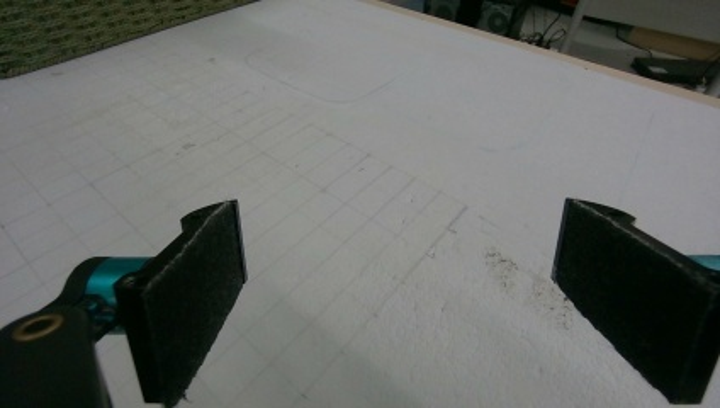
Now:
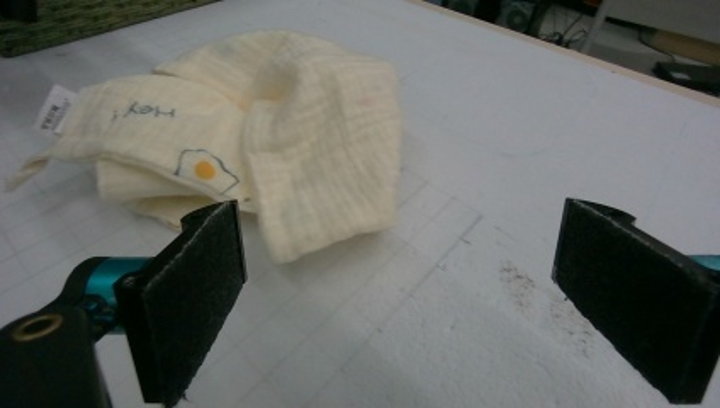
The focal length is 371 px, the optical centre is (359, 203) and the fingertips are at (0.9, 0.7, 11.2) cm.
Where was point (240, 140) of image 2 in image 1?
[230, 143]
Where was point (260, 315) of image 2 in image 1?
[262, 306]
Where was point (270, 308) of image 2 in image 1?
[272, 300]
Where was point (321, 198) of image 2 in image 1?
[313, 195]
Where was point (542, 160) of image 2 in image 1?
[521, 154]
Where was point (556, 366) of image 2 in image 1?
[539, 339]
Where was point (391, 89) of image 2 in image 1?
[376, 93]
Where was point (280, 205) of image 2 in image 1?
[274, 203]
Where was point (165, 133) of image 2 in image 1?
[158, 139]
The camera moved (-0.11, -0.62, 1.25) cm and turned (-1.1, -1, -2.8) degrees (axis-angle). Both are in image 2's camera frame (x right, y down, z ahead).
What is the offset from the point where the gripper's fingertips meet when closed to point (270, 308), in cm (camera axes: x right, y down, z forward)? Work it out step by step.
Same point in image 1: (272, 300)
Lens distortion: small
Corrected for the turn = (272, 300) rotated by (1.1, 1, 2.8) degrees = (275, 288)
Disparity in y = 288 − 308 = -20 px
Pixels from centre = 288 − 203 = 85 px
Depth = (focal length × move down − pixels from centre × move ahead) / disparity = (371 × (-0.62) − 85 × 1.25) / (-20) = (-230.02 − 106.25) / (-20) = -336.27 / (-20) = 16.8 cm
Right of the camera = (x − centre x) × depth / focal length = (270 − 359) × 16.8 / 371 = -4.0 cm
Down from the camera = (y − centre y) × depth / focal length = (308 − 203) × 16.8 / 371 = 4.8 cm
Offset = (right, down, depth) − fingertips = (-4.0, 4.8, 16.8) − (0.9, 0.7, 11.2) = (-4.9, 4.1, 5.6) cm
Would closing now pinch that exact spot? no
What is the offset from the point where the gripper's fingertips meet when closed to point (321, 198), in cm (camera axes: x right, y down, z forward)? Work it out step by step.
Same point in image 1: (313, 195)
Lens distortion: small
Corrected for the turn = (313, 195) rotated by (1.1, 1, 2.8) degrees = (320, 186)
Disparity in y = 186 − 198 = -12 px
Pixels from centre = 186 − 203 = -17 px
Depth = (focal length × move down − pixels from centre × move ahead) / disparity = (371 × (-0.62) − (-17) × 1.25) / (-12) = (-230.02 − (-21.25)) / (-12) = -208.77 / (-12) = 17.4 cm
Right of the camera = (x − centre x) × depth / focal length = (321 − 359) × 17.4 / 371 = -1.8 cm
Down from the camera = (y − centre y) × depth / focal length = (198 − 203) × 17.4 / 371 = -0.2 cm
Offset = (right, down, depth) − fingertips = (-1.8, -0.2, 17.4) − (0.9, 0.7, 11.2) = (-2.7, -0.9, 6.2) cm
Would closing now pinch that exact spot? no
